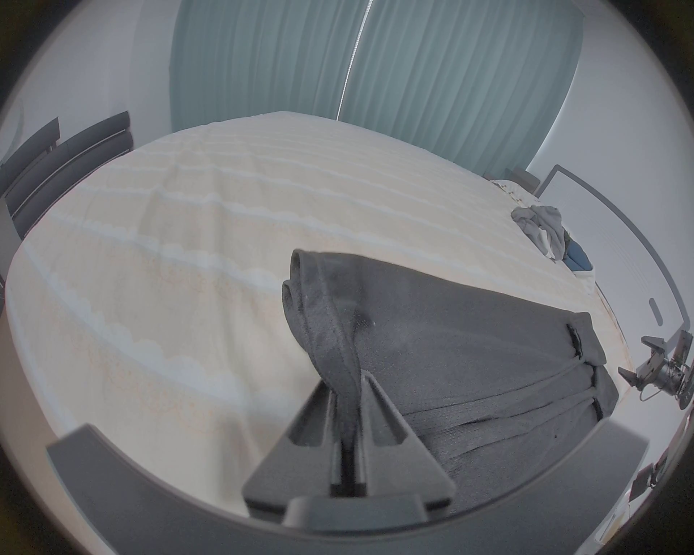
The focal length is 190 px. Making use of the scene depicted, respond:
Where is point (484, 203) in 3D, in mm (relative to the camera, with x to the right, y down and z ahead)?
(424, -227, 469)

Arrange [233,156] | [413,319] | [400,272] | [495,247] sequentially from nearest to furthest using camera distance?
[413,319] → [400,272] → [233,156] → [495,247]

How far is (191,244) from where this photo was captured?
0.410ft

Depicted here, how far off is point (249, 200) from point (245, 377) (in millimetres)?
173

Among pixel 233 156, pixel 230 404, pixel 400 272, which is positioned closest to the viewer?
pixel 230 404

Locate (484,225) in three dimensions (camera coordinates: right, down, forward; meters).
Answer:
(0.288, -0.109, 0.327)

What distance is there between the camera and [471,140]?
1.098 m

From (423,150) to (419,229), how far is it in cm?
105.7

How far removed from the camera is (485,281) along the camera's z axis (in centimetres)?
19.8

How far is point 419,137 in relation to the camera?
3.843 feet

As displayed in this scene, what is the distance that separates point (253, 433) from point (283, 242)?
134 millimetres

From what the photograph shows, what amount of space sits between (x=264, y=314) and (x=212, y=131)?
0.576m

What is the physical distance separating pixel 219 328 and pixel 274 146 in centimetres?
37.3

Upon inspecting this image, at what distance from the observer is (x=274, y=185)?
0.211 meters

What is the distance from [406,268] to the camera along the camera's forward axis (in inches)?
6.35

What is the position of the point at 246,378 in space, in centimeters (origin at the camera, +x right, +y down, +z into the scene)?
(-5.1, 5.2, 8.3)

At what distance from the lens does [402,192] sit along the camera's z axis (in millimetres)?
299

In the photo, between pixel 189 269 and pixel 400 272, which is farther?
pixel 400 272

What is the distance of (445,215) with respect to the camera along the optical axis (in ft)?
0.948

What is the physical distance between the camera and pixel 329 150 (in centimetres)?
36.9

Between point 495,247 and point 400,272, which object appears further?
point 495,247

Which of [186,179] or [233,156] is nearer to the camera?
[186,179]

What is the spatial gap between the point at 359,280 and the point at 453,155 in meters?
1.705
